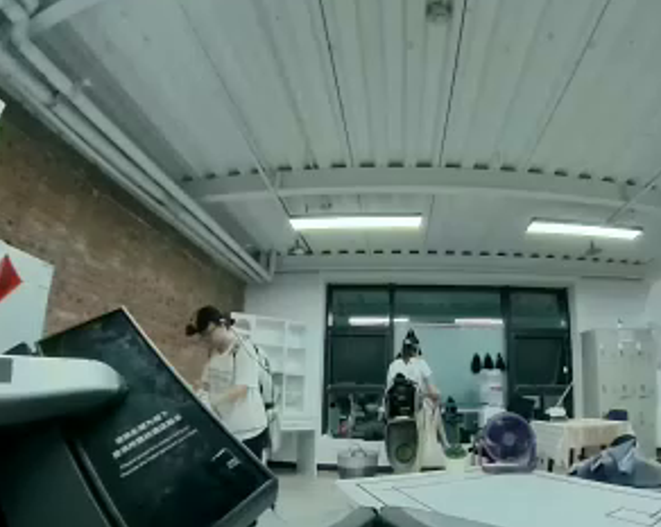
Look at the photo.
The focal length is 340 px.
Looking through the camera, the point at (345,50) is about 2.01m away.
Along the camera's viewing axis, the point at (442,218) is 3.82m out.
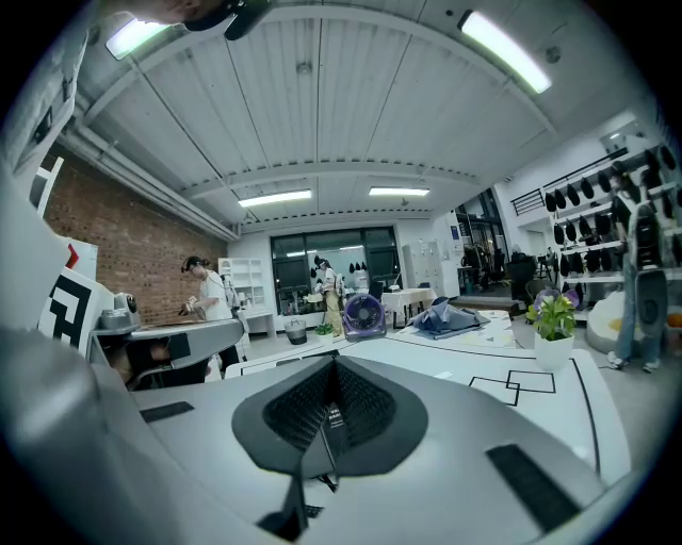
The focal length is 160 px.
Looking through the camera, the point at (360,180) is about 2.85m away.
Along the camera's viewing axis, the point at (458,224) is 4.85m out.
